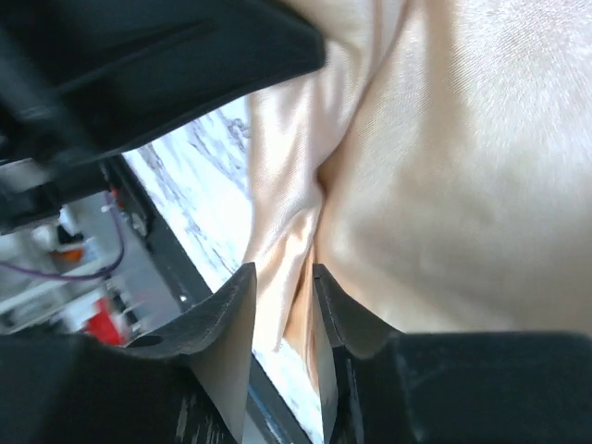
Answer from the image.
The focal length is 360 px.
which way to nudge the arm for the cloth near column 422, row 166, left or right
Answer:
Right
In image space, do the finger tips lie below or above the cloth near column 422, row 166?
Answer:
Below
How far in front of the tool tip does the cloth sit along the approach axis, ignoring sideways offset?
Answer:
~1.4 cm
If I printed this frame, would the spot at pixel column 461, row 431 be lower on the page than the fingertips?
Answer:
Yes
